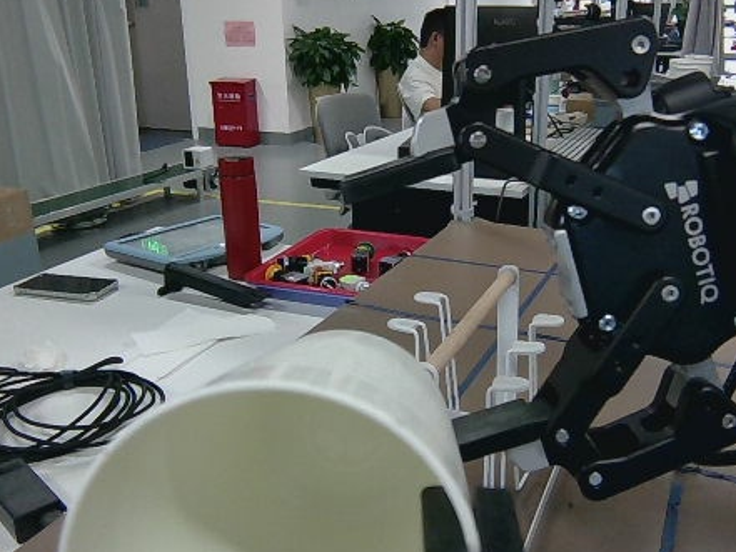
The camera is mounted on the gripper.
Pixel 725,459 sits 25.0 cm from the camera.
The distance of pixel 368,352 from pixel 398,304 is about 92.1 cm.
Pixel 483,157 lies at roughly 22.8 cm from the camera.
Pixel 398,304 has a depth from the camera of 110.6 cm.
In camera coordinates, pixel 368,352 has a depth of 18.6 cm.
